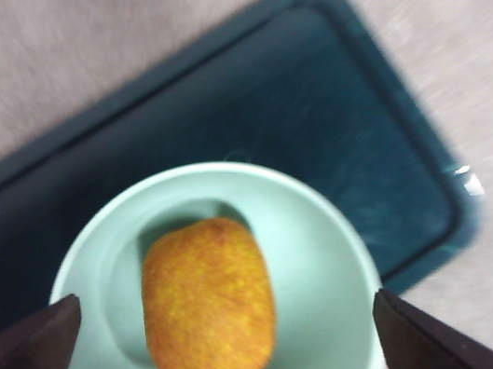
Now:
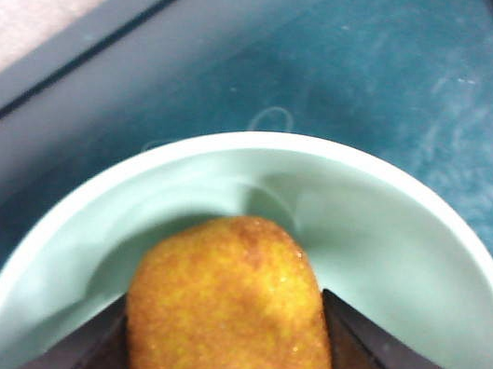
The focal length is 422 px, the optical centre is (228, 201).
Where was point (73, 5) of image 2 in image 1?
[106, 84]
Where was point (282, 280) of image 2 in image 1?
[239, 252]
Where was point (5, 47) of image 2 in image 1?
[59, 111]
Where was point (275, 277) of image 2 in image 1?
[234, 250]
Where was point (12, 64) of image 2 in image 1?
[65, 122]
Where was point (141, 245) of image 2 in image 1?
[151, 236]
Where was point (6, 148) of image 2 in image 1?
[58, 177]
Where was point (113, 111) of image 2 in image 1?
[131, 152]
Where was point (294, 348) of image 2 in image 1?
[247, 294]
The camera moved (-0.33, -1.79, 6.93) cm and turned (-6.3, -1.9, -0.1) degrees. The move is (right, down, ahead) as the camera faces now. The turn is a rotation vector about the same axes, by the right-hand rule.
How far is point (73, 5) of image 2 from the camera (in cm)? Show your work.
Match in image 1: (106, 84)
Lens distortion: small
With the camera's turn undone = (106, 84) rotated by (6.3, 1.9, 0.1) degrees = (117, 33)
Disparity in x = 117 - 73 = 44 px
Pixels from centre = 117 - 228 = -111 px
Depth = (focal length * move right - pixels from centre * move ahead) / disparity = (422 * (-0.33) - (-111) * 6.93) / 44 = (-139.26 - (-769.23)) / 44 = 629.97 / 44 = 14.3 cm
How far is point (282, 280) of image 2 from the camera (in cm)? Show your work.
Match in image 1: (239, 252)
Lens distortion: small
With the camera's turn undone = (239, 252) rotated by (6.3, 1.9, 0.1) degrees = (253, 205)
Disparity in y = 205 - 280 = -75 px
Pixels from centre = 205 - 201 = 4 px
Depth = (focal length * move down - pixels from centre * move ahead) / disparity = (422 * (-1.79) - 4 * 6.93) / (-75) = (-755.38 - 27.72) / (-75) = -783.1 / (-75) = 10.4 cm
